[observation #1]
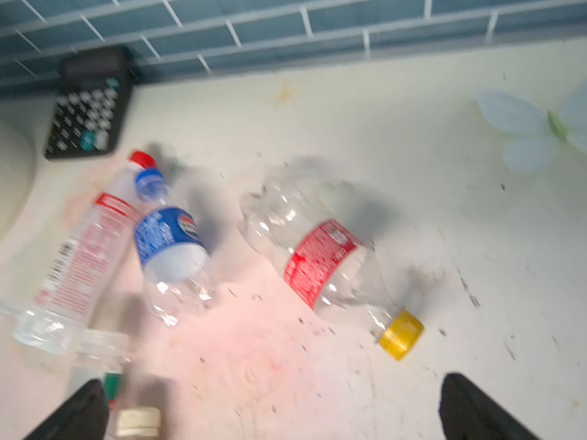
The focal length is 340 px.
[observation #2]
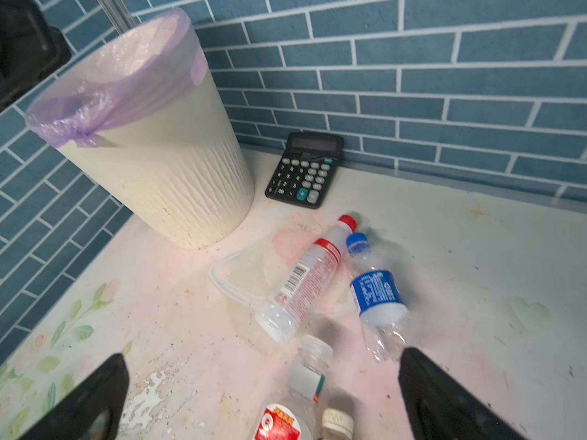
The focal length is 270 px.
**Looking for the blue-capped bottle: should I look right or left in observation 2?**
right

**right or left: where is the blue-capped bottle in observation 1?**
left

